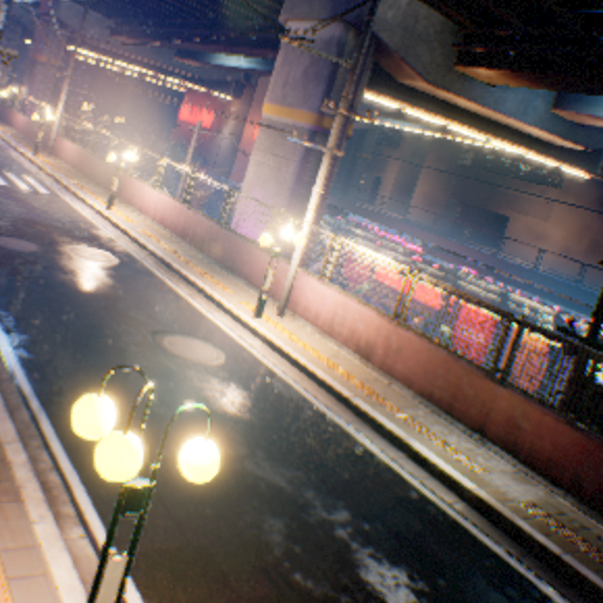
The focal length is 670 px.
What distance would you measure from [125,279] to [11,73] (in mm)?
43850

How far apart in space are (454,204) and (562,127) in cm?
4536

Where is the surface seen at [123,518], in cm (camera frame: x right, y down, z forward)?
(-190, 222, 724)

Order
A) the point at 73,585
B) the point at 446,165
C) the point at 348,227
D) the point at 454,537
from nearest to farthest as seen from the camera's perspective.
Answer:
the point at 73,585, the point at 454,537, the point at 348,227, the point at 446,165

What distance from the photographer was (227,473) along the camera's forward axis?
890 centimetres

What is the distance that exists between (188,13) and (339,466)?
3074 centimetres

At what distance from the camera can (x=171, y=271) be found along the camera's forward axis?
17881mm

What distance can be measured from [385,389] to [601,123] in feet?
53.9

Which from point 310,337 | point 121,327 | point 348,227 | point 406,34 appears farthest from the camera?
point 348,227

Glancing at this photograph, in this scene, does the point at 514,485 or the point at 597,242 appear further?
the point at 597,242

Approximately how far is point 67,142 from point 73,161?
5.80 ft

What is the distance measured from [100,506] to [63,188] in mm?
20613

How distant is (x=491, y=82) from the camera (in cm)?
2199

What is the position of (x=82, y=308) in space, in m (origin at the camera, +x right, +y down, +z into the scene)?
(-4.34, 0.09, 12.85)

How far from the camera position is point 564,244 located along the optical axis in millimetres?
59427

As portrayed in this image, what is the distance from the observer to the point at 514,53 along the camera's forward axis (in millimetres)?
19039

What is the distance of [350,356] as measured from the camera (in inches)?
590

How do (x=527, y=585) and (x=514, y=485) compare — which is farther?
(x=514, y=485)

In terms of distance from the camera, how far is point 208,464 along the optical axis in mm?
4532

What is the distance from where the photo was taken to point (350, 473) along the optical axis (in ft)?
33.2

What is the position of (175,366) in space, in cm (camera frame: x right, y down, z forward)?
(-222, 106, 1165)

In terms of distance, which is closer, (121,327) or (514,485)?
(514,485)

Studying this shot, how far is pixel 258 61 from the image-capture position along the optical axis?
39.1 m
